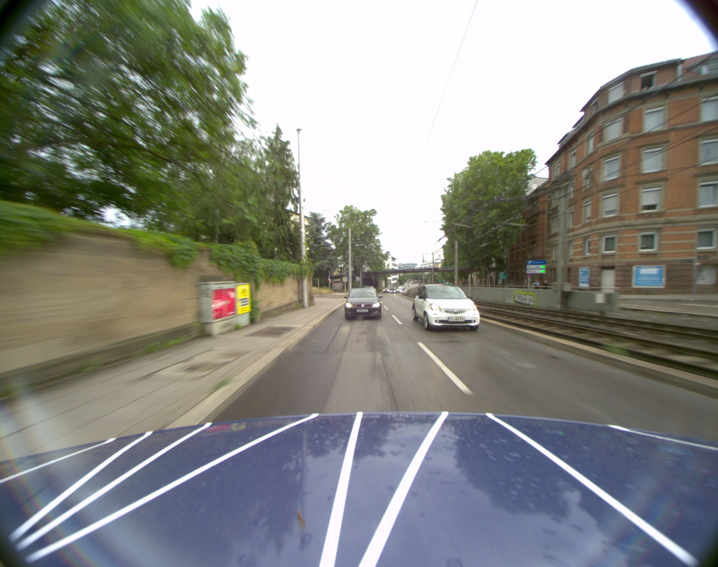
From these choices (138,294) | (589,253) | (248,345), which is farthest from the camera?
(589,253)

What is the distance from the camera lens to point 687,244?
2057 centimetres

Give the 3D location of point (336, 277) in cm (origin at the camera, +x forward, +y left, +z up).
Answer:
(6882, 659, 236)

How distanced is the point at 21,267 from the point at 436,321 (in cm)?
939

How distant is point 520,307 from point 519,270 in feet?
123

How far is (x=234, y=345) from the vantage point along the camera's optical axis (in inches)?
251

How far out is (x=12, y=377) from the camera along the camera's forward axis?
3.27 m

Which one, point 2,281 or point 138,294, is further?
point 138,294

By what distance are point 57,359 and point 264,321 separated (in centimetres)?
675

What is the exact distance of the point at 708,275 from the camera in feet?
66.7

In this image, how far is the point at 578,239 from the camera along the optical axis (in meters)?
27.4

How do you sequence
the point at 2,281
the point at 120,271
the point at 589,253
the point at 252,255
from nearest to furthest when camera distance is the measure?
the point at 2,281 < the point at 120,271 < the point at 252,255 < the point at 589,253

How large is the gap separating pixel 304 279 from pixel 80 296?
11.4m

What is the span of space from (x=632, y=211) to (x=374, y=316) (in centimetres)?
2596

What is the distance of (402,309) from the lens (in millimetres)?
16102

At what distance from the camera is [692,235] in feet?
66.9

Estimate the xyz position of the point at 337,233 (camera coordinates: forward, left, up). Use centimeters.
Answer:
(6245, 557, 1308)

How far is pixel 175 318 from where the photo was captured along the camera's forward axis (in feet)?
19.6

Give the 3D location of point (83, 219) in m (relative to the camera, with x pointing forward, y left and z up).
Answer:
(10.47, 11.51, 2.76)

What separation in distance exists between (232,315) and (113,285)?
3.34 m

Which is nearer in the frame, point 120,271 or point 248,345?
point 120,271

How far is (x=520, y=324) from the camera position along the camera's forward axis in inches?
423
